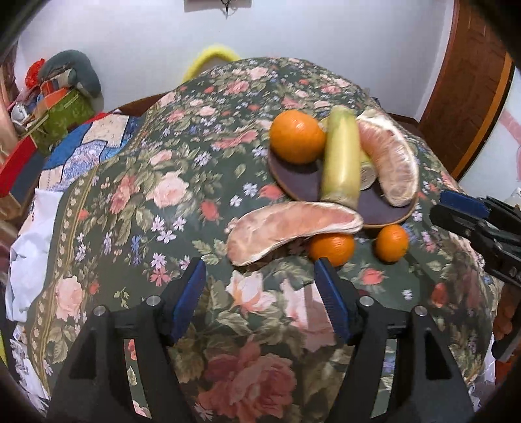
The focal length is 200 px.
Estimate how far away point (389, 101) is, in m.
1.471
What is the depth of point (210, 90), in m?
0.442
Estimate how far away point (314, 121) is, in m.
0.195
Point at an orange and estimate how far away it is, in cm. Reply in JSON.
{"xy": [297, 138], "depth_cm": 18.9}
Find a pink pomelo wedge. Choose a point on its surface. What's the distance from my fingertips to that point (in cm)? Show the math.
Where the fingertips would meet: pixel (260, 261), depth ≈ 13.1 cm
Pink pomelo wedge: pixel (261, 231), depth ≈ 14.3 cm
Forward = object depth - fingertip depth = 14.3 - 13.1 = 1.2 cm
Right of the fingertips ≈ 0.0 cm
Down from the fingertips ≈ -1.9 cm
Total distance = sqrt(forward^2 + right^2 + down^2) = sqrt(1.2^2 + 0.0^2 + (-1.9)^2) = 2.2 cm
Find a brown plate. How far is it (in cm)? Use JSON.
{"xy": [299, 181], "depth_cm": 20.6}
